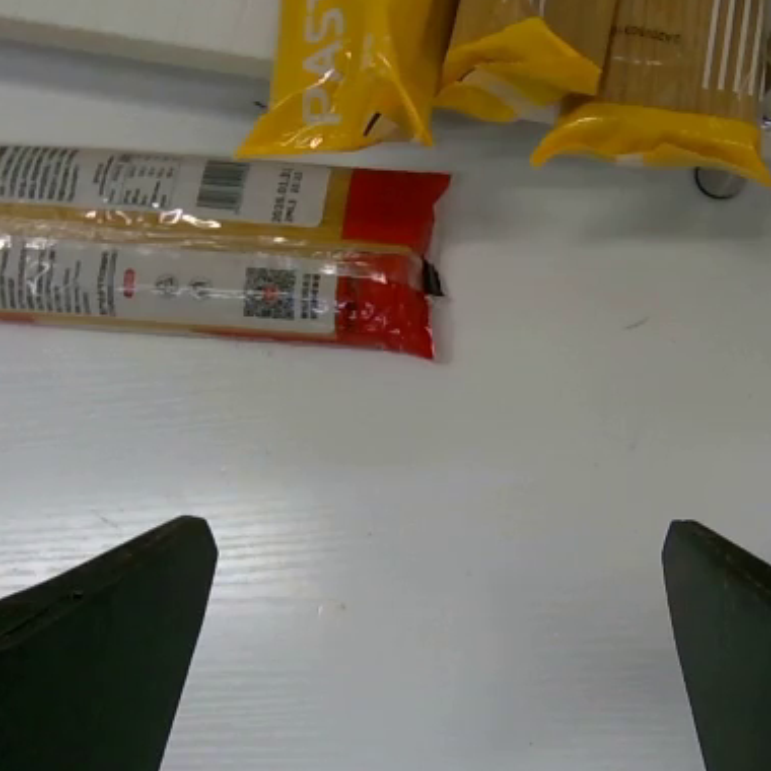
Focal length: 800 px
Q1. If I put my fingers on the left side of the red-ended pack located at (126, 240), from the camera's view, are they between the red-ended pack located at (126, 240) and the yellow pack located at (364, 31)?
A1. No

Q2. Which has less clearance from the photo's top edge, the yellow pack located at (364, 31) or the red-ended pack located at (126, 240)?
A2. The yellow pack

Q3. If the gripper were lined up over the yellow pack located at (364, 31) but meant to reach the red-ended pack located at (126, 240), which way should it shift in the image, left or right?
A3. Left

